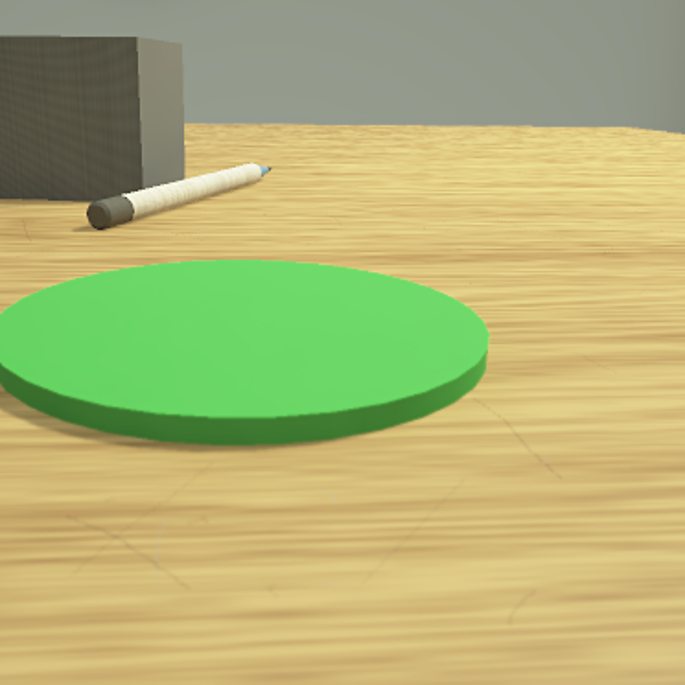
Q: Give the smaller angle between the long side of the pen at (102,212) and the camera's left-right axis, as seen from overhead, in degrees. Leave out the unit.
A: 73
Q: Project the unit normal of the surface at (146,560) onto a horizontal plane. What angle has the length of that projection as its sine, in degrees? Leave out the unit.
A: 0
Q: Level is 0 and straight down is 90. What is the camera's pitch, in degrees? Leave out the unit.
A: 19
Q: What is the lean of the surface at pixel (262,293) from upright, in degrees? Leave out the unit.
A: 90
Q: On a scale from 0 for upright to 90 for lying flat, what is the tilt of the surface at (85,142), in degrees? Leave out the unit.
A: 0
